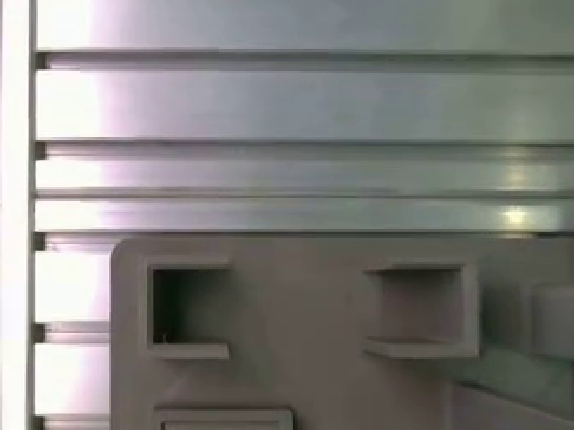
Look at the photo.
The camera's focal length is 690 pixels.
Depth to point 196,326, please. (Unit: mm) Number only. 289
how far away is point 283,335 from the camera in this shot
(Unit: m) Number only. 0.29
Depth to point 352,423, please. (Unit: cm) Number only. 29
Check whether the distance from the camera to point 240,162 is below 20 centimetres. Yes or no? No.
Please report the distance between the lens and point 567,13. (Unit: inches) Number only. 13
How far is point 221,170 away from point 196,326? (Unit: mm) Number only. 70
